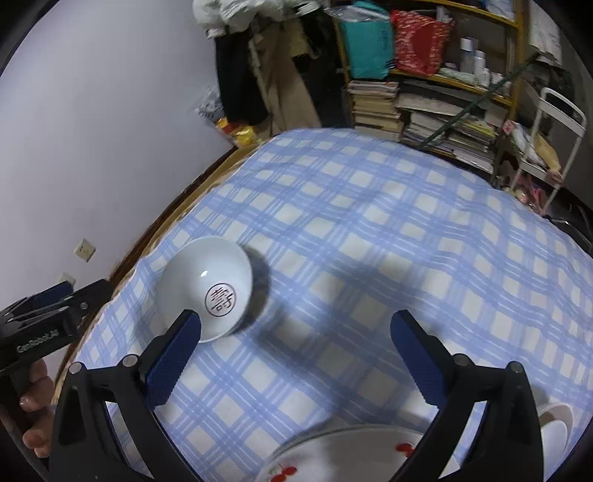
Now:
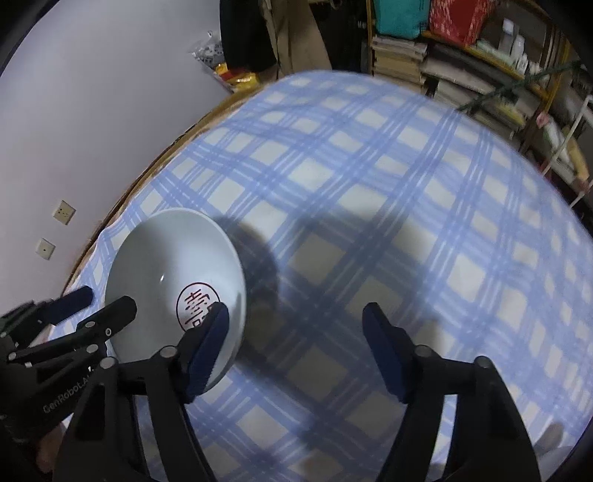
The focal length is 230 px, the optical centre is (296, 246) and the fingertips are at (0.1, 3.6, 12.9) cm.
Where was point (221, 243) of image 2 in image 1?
[237, 254]
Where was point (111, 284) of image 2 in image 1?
[160, 292]
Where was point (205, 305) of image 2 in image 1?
[225, 296]
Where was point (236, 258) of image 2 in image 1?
[248, 264]
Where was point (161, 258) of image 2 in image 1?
[194, 270]
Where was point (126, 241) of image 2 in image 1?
[168, 262]
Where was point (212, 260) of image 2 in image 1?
[231, 267]
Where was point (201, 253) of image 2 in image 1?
[223, 263]
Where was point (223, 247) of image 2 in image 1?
[239, 257]
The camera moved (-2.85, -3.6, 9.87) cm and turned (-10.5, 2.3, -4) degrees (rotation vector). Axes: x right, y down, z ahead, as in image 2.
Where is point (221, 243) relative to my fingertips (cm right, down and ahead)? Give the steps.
In image 1: (237, 254)
Lens distortion: small
Corrected for the turn = (237, 254) rotated by (10.5, -2.3, 4) degrees = (227, 207)
Shift in y = 207 − 243 = -36 px
Pixels from centre = 207 − 246 = -39 px
Depth = (focal length × move down − pixels from centre × move ahead) ÷ shift = (230 × (-3.6) − (-39) × 9.87) ÷ (-36) = (-828 − (-384.93)) ÷ (-36) = -443.07 ÷ (-36) = 12.3 cm
Right of the camera ≈ -4.2 cm
Down from the camera ≈ -0.2 cm
Offset = (right, down, depth) − fingertips = (-4.2, -0.2, 12.3) − (0.1, 3.6, 12.9) = (-4.3, -3.8, -0.6) cm
Between the fingers? no
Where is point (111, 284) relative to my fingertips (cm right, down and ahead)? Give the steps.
In image 1: (160, 292)
Lens distortion: too large to triangulate
Depth ≈ 12.0 cm
Right of the camera ≈ -12.9 cm
Down from the camera ≈ 2.7 cm
Offset = (right, down, depth) − fingertips = (-12.9, 2.7, 12.0) − (0.1, 3.6, 12.9) = (-13.0, -0.9, -0.9) cm
Between the fingers? no
